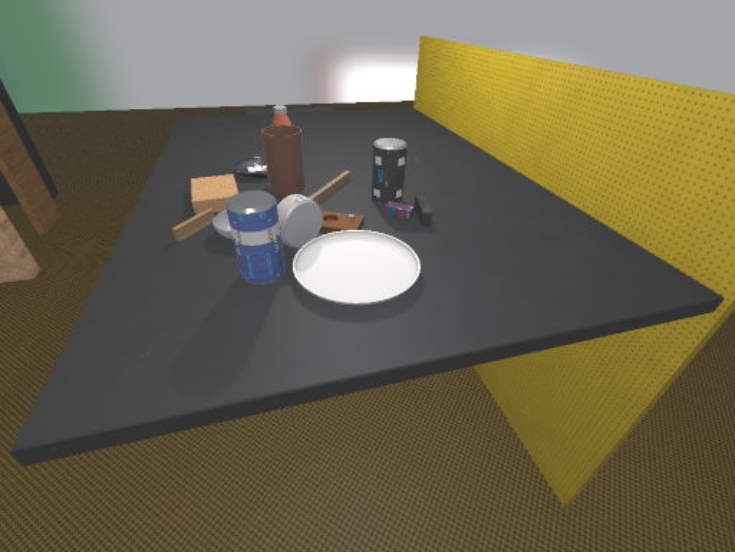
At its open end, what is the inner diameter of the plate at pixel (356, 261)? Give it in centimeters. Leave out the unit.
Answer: 18.9
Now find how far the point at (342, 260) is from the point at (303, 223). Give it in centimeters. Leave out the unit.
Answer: 8.9
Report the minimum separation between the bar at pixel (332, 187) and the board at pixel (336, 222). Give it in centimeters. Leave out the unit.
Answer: 3.5
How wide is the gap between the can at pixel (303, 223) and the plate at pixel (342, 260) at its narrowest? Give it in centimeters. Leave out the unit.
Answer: 0.8
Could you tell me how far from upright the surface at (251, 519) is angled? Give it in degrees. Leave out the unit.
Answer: 90
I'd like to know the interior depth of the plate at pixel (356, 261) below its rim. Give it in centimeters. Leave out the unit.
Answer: 1.2
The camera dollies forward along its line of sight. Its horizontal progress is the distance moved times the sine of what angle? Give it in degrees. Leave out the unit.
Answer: 53
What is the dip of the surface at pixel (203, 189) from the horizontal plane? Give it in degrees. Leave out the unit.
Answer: 0
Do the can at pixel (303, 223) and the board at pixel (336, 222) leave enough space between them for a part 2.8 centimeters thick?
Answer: no
